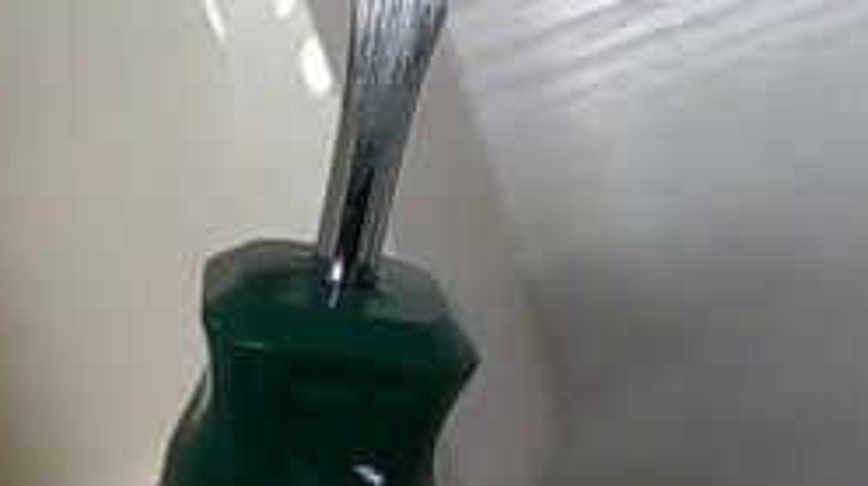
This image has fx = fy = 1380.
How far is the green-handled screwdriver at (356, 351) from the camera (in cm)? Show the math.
Real span ≈ 2.5 cm
Edges: (209, 332), (472, 367)
Span in the image = √((472 − 209)² + (367 − 332)²) = 265 px
Depth = focal length × real span / span in the image = 1380 × 2.5 / 265 = 13.0 cm
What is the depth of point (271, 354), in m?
0.13
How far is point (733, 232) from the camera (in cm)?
23.8
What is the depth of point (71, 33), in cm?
26.3
